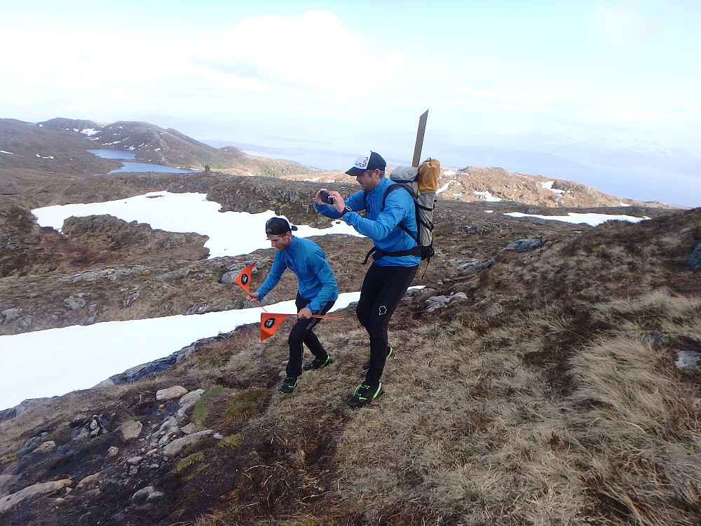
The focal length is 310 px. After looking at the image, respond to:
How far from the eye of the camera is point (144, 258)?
28.5 meters

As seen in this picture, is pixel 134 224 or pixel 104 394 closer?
pixel 104 394

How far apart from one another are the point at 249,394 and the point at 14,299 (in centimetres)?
2010

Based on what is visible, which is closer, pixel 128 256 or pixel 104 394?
pixel 104 394

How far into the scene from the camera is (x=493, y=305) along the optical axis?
807cm

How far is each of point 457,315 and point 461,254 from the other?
1402 cm

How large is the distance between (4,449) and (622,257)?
50.9ft

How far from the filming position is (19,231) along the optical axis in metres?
31.1

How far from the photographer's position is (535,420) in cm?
414

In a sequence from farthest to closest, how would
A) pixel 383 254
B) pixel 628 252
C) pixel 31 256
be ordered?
pixel 31 256, pixel 628 252, pixel 383 254

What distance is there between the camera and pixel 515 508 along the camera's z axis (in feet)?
9.87

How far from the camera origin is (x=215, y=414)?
19.2 feet

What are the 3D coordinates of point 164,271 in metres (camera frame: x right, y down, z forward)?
(-12.72, 0.60, 21.30)

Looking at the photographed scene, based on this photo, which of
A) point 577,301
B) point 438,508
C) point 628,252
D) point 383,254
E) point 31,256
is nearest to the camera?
point 438,508

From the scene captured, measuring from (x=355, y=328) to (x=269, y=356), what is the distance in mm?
2703

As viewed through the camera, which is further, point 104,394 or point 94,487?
point 104,394

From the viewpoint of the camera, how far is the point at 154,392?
719 cm

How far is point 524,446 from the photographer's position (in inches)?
145

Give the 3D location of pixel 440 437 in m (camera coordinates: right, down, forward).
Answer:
(1.22, 2.37, 4.23)

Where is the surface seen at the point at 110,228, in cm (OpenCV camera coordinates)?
(-2554, -369, 3316)

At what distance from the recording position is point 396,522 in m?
3.21

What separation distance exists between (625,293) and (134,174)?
207 feet

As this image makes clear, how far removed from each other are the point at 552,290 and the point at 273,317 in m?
6.93
